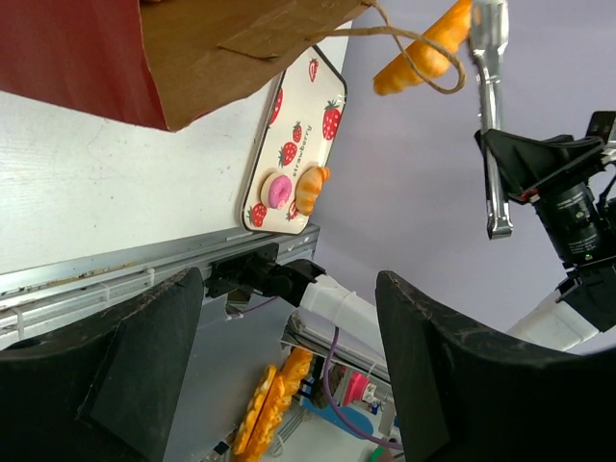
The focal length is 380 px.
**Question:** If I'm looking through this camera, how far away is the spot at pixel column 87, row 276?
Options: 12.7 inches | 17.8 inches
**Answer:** 17.8 inches

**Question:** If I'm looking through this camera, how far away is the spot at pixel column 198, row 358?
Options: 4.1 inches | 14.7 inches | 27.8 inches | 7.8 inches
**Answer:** 27.8 inches

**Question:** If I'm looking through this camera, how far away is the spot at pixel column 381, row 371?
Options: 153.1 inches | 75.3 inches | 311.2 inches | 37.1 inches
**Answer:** 37.1 inches

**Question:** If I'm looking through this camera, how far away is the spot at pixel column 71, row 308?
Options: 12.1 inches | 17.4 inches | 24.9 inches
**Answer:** 17.4 inches

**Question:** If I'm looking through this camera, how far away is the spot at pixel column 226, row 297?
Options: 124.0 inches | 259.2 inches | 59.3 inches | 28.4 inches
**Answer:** 28.4 inches

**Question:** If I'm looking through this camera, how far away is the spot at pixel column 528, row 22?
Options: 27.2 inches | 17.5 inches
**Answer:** 27.2 inches

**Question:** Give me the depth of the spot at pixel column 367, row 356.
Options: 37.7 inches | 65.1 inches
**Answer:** 37.7 inches

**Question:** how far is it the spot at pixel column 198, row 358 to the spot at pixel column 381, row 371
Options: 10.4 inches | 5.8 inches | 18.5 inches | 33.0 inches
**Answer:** 18.5 inches

